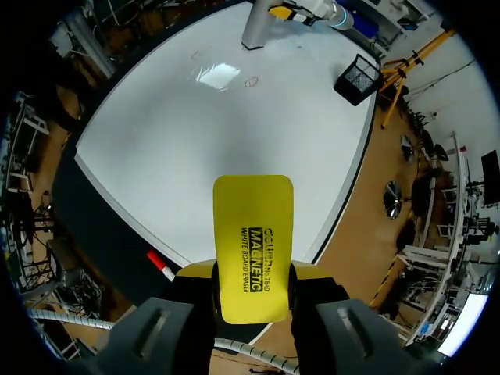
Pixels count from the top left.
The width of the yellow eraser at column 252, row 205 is 4 centimeters.
